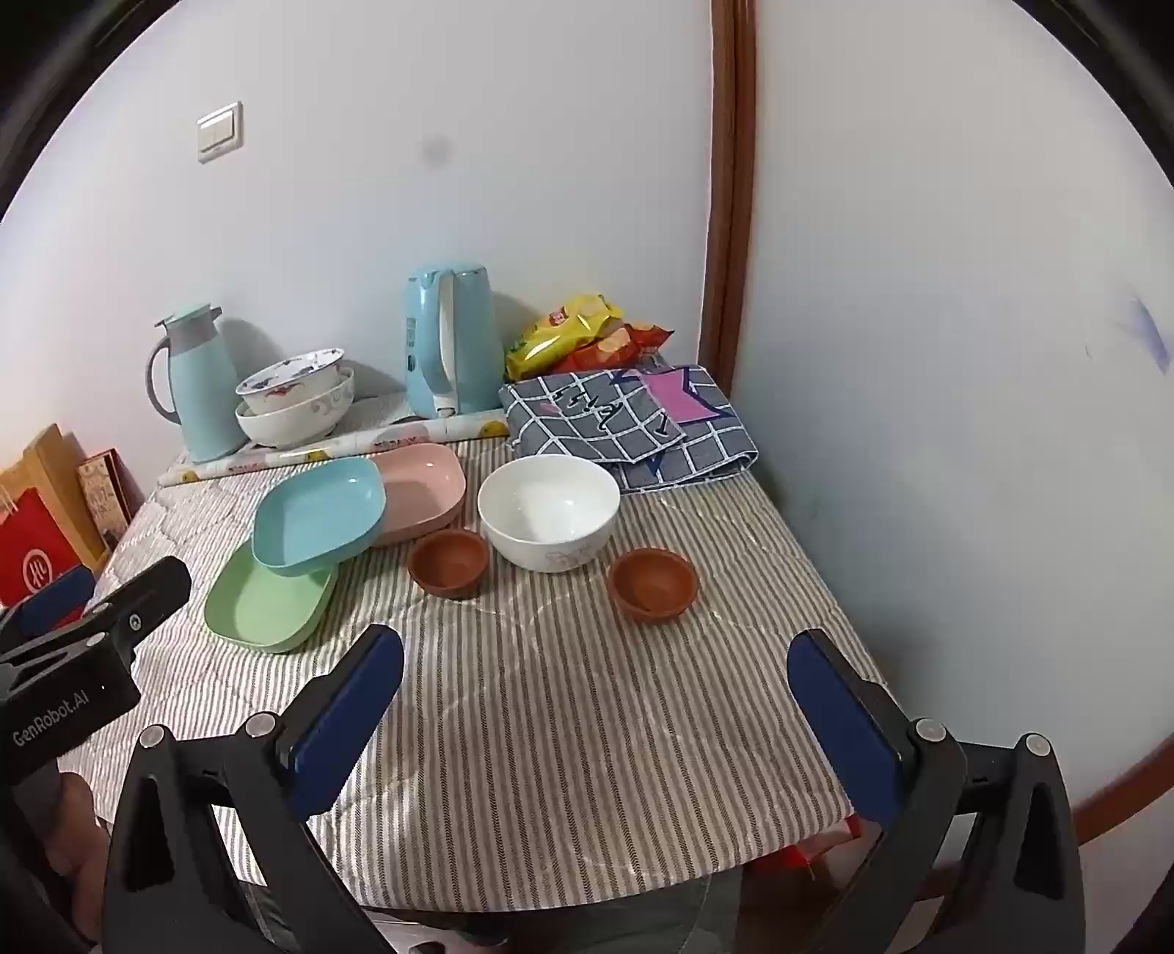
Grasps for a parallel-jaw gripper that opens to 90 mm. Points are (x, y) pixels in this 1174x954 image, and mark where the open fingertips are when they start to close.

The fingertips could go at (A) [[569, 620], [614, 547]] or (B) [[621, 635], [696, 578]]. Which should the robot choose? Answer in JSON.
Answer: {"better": "B", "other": "slips"}

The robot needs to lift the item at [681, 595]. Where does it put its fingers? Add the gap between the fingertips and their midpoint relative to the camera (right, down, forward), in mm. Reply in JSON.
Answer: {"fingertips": [[599, 604], [702, 600]], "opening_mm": 87, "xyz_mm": [46, 84, 366]}

